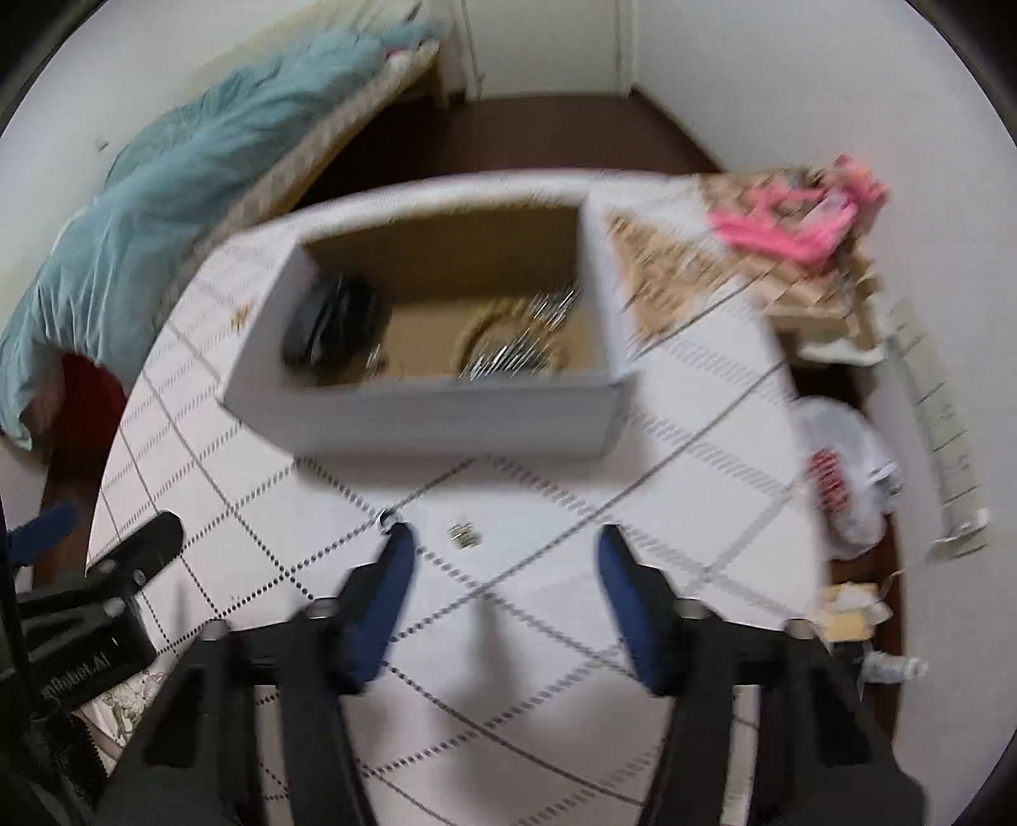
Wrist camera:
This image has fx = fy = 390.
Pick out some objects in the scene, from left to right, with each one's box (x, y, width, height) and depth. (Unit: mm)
1. white cardboard box: [218, 201, 416, 256]; 150 mm
2. black plastic object: [282, 274, 101, 97]; 206 mm
3. small silver ring: [375, 508, 24, 27]; 189 mm
4. gold bracelet: [451, 298, 116, 78]; 232 mm

